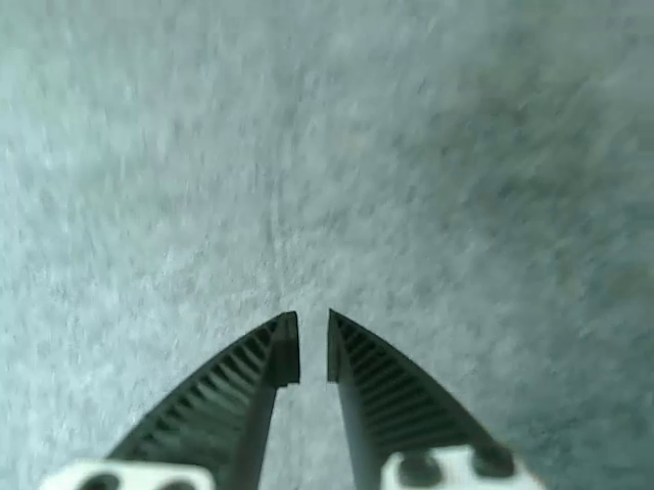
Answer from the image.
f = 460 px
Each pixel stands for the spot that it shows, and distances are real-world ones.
For the log: distance between point 592,376 and point 156,233?
Approx. 26.4 centimeters
Check: point 592,376 nearer than 10 centimeters to camera? Yes or no?
No
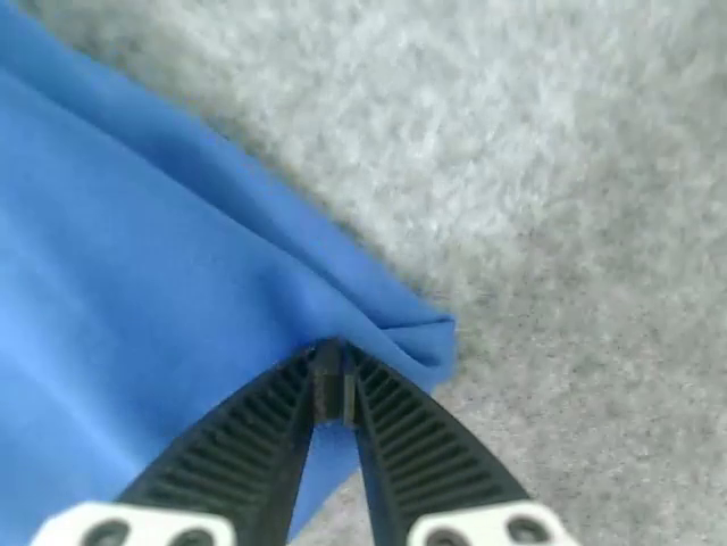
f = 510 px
For the log: distance between point 667,102 and point 255,522?
Approx. 12.5 centimeters
Check: point 695,88 nearer than 20 centimeters to camera? Yes or no?
Yes
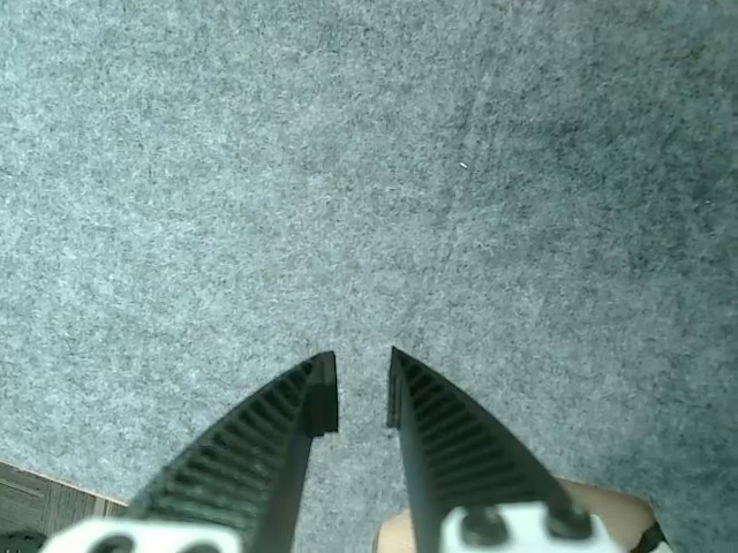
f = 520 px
For the log: distance between point 49,507 and point 261,198?
Approx. 117.9 centimeters
Check: point 261,198 nearer than 10 centimeters to camera? Yes or no?
No
